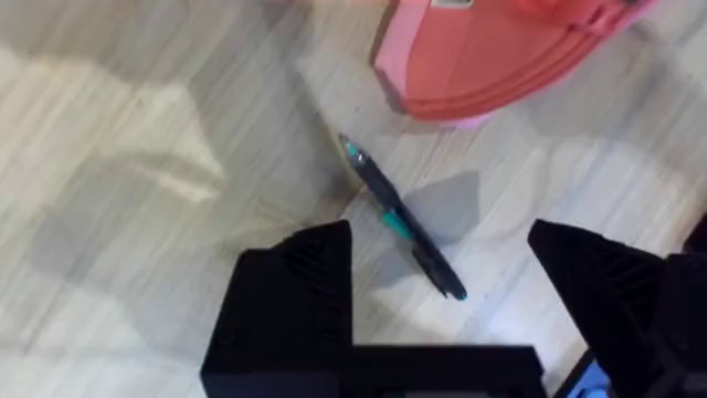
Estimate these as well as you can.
Please identify which of pixel 420,56 and pixel 652,22 is nearest the camera.
Pixel 420,56.
Please identify which of pixel 296,209 and pixel 86,40 is nearest the camera.
Pixel 86,40.
Please identify which of pixel 105,276 and pixel 521,281 is nearest the camera.
Pixel 105,276.
Pixel 296,209 is how far from pixel 652,22, in mm? Roughly is fine.
297 mm.
How much is the distance from pixel 265,69 to pixel 521,281, in mm? Roughly is fine.
242 mm.
